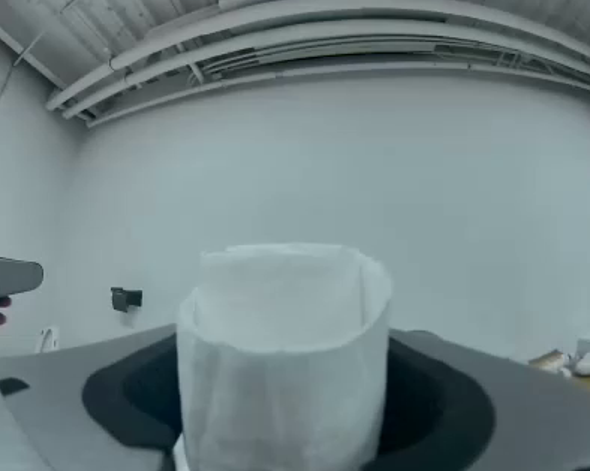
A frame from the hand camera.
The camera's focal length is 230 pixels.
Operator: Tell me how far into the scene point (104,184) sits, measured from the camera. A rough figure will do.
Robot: I'd estimate 141 centimetres.
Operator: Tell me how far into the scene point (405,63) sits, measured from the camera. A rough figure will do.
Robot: I'd estimate 113 centimetres.
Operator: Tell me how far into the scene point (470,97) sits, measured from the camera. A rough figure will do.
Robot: I'd estimate 115 centimetres.
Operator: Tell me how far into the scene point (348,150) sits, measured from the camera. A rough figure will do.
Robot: I'd estimate 119 centimetres.
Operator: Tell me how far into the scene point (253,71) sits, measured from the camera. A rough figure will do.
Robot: I'd estimate 133 centimetres.
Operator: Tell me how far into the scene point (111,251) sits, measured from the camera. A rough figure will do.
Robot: I'd estimate 126 centimetres.
